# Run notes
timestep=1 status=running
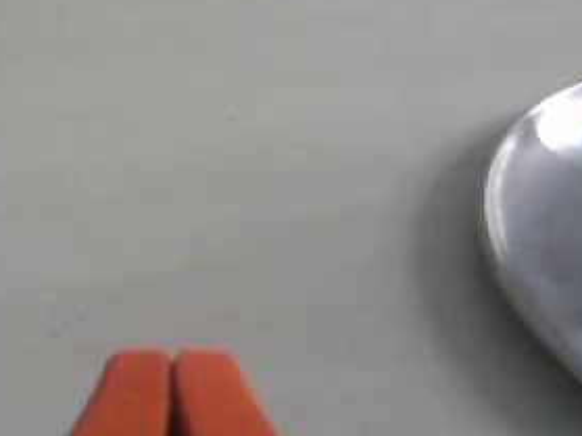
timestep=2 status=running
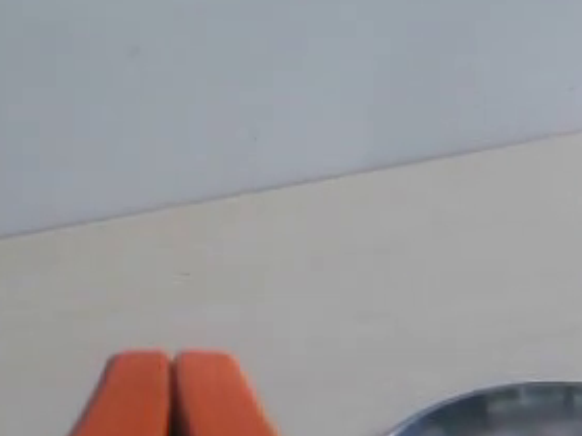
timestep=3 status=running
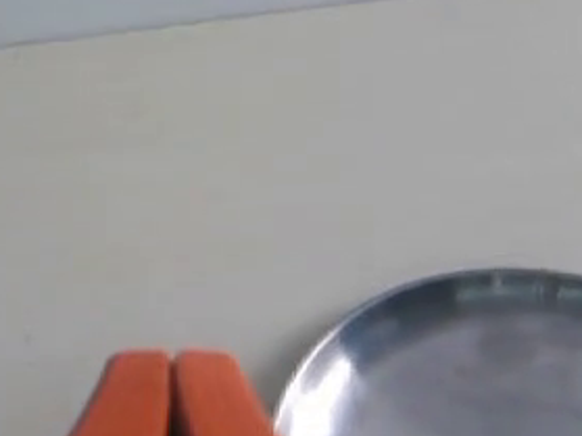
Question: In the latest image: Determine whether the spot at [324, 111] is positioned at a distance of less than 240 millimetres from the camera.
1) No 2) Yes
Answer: 1)

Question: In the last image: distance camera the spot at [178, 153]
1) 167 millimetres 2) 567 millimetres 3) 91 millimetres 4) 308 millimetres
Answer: 2)

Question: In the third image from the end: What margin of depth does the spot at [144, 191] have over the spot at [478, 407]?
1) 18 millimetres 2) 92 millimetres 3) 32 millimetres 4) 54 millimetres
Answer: 2)

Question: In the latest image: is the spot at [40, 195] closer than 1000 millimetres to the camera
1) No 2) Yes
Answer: 2)

